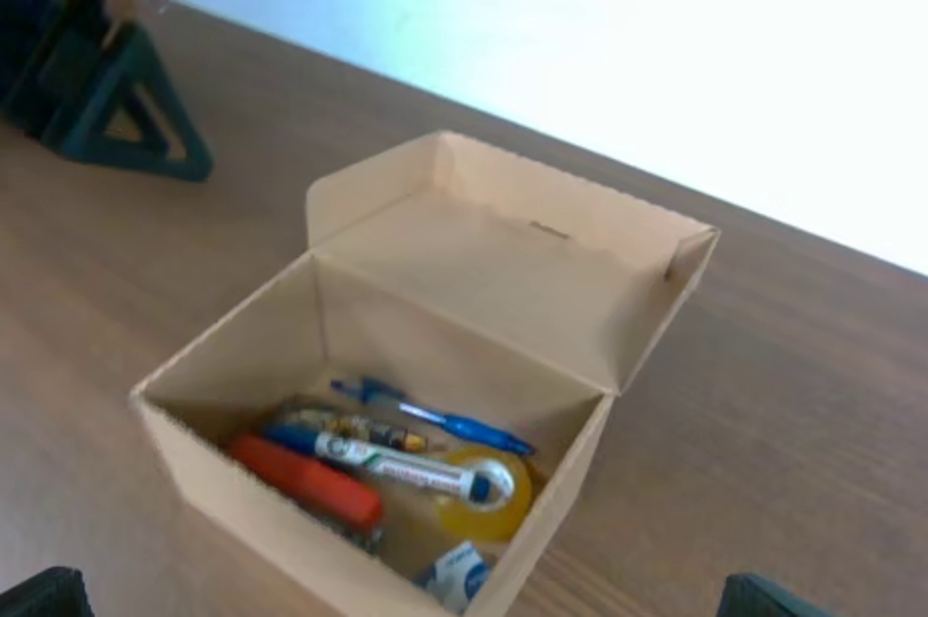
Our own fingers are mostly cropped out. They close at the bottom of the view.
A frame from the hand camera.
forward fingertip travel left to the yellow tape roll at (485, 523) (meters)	0.220
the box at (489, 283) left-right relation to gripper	right
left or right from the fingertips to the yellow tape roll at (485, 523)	right
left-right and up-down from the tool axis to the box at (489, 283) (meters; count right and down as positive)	(0.046, 0.044)
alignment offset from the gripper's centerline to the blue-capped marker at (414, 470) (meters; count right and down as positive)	(0.003, 0.134)
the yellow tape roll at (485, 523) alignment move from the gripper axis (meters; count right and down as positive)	(0.042, 0.160)
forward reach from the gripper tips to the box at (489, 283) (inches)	11.3
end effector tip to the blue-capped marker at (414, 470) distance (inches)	10.5
